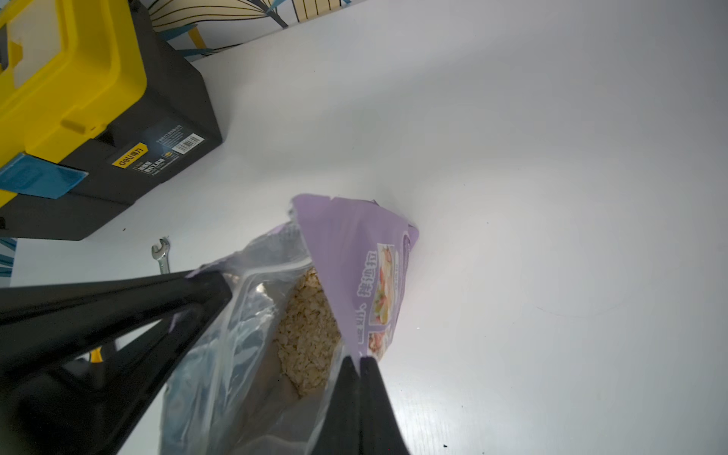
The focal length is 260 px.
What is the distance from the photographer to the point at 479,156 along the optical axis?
0.299 meters

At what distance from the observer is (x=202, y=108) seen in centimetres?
38.2

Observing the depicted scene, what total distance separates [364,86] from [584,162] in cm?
27.3

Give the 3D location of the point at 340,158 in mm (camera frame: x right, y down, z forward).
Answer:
(-24, -82, 347)

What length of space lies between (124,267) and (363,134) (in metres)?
0.437

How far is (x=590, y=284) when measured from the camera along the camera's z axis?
9.91 inches

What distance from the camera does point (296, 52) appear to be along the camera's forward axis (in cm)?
39.5

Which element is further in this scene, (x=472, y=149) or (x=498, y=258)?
(x=472, y=149)

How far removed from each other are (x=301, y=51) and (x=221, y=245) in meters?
0.301

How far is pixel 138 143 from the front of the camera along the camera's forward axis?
333 mm

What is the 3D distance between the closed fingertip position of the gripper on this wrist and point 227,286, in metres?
0.073

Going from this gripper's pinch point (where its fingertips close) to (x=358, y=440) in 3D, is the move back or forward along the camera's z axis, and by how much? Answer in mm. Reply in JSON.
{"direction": "back", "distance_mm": 35}

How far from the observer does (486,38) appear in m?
0.319

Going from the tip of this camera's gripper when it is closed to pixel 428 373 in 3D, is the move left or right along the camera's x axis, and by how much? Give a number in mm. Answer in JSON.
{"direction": "right", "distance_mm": 76}

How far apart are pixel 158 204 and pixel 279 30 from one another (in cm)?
34.0

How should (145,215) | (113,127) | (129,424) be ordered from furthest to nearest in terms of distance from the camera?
(145,215)
(113,127)
(129,424)

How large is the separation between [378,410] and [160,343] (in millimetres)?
97

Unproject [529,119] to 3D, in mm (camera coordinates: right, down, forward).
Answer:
(196, -110, 291)

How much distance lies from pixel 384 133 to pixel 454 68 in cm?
11.5

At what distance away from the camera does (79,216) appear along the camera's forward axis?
1.303 feet

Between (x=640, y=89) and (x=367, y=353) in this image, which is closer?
(x=367, y=353)

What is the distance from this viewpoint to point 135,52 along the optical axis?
10.94 inches

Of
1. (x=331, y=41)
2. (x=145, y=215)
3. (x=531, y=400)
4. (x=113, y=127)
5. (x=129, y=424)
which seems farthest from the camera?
(x=145, y=215)

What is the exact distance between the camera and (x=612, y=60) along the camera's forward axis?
0.909 ft

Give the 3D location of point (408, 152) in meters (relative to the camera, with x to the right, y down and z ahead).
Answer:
(0.063, -0.083, 0.323)

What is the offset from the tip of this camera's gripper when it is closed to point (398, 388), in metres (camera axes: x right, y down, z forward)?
(0.044, 0.119, 0.187)

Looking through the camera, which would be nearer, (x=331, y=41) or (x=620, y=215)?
(x=620, y=215)
